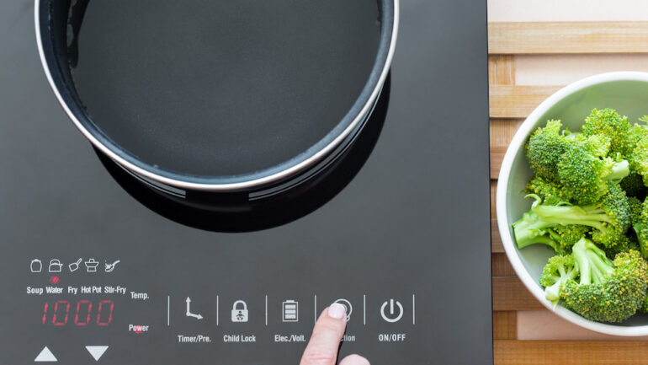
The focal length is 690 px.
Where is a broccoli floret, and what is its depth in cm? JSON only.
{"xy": [590, 215], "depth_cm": 40.8}
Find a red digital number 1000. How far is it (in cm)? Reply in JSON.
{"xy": [80, 313], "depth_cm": 36.8}
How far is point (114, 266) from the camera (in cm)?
37.3
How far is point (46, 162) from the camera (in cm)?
38.2
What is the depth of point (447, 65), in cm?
38.9
